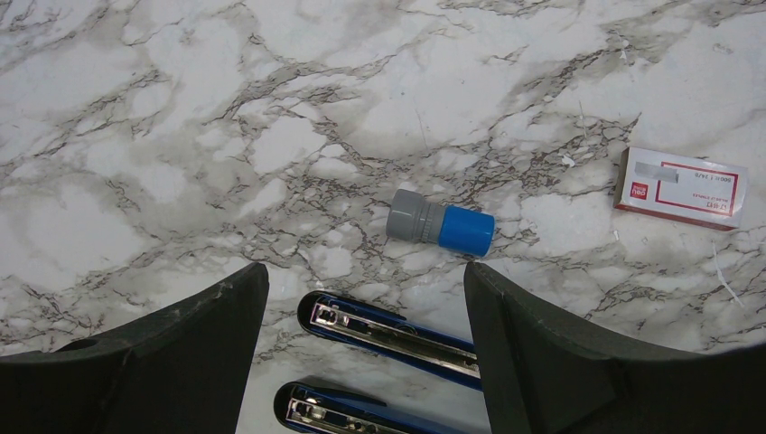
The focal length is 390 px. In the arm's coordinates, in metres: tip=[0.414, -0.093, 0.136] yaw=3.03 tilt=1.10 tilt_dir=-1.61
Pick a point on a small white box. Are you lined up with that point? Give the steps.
Small white box: at (682, 189)
Where the gripper would land if lowered vertically: (398, 288)
Offset right in the picture ≈ 0.179 m
Offset up in the picture ≈ 0.056 m
Picture right, in the arm's axes = (cos(yaw), sin(yaw)) = (cos(3.03), sin(3.03)) = (-0.994, 0.111)
Picture up, in the arm's axes = (-sin(yaw), cos(yaw)) = (-0.111, -0.994)
Move = offset right · picture right + offset up · picture up = 0.179 · (-0.994, 0.111) + 0.056 · (-0.111, -0.994) = (-0.184, -0.036) m
Goal = tip + move = (0.414, -0.093) + (-0.184, -0.036) = (0.230, -0.129) m
Distance to move = √((-0.184)² + (-0.036)²) = 0.187 m
Lined up (within 0.02 m)? 0.187 ≥ 0.02, so no
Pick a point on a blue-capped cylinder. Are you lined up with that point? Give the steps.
Blue-capped cylinder: at (451, 226)
Where the gripper would land if lowered vertically: (398, 288)
Offset right in the picture ≈ 0.035 m
Offset up in the picture ≈ 0.035 m
Picture right, in the arm's axes = (cos(yaw), sin(yaw)) = (cos(3.03), sin(3.03)) = (-0.994, 0.111)
Picture up, in the arm's axes = (-sin(yaw), cos(yaw)) = (-0.111, -0.994)
Move = offset right · picture right + offset up · picture up = 0.035 · (-0.994, 0.111) + 0.035 · (-0.111, -0.994) = (-0.039, -0.031) m
Goal = tip + move = (0.414, -0.093) + (-0.039, -0.031) = (0.375, -0.124) m
Distance to move = √((-0.039)² + (-0.031)²) = 0.050 m
Lined up (within 0.02 m)? 0.050 ≥ 0.02, so no
